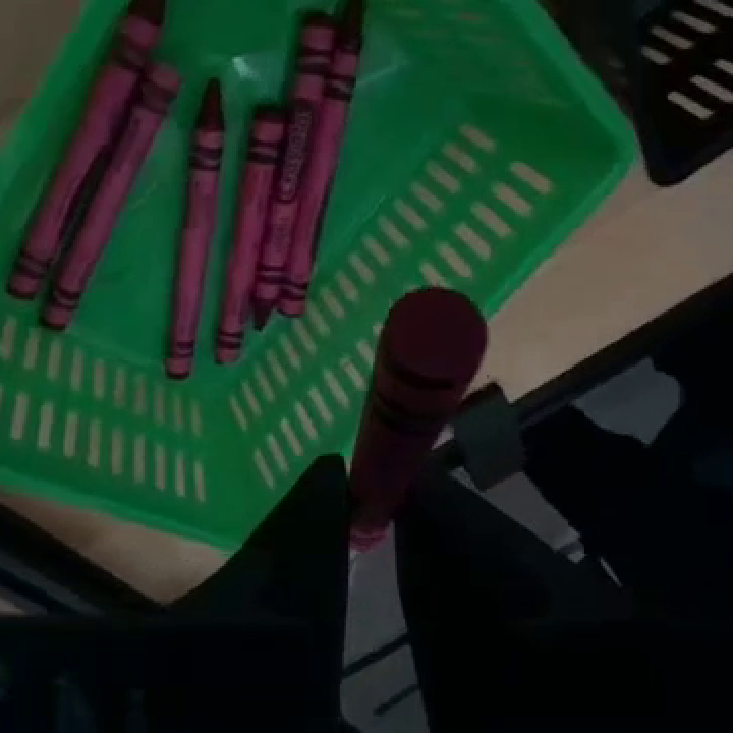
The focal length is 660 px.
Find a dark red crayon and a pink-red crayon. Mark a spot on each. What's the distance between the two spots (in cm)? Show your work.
Dark red crayon: pixel (210, 129), depth ≈ 16.8 cm
Pink-red crayon: pixel (159, 84), depth ≈ 15.7 cm
Difference in the image plane ≈ 1.3 cm
Depth difference = 16.8 − 15.7 = 1.1 cm
Distance = √(difference in the image plane² + depth difference²) = √(1.3² + 1.1²) = 1.7 cm
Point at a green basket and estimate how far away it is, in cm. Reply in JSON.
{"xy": [491, 141], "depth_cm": 18.0}
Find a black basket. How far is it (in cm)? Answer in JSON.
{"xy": [707, 64], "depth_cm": 17.1}
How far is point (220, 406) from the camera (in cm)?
22.5
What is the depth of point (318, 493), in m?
0.088
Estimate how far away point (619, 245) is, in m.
0.245
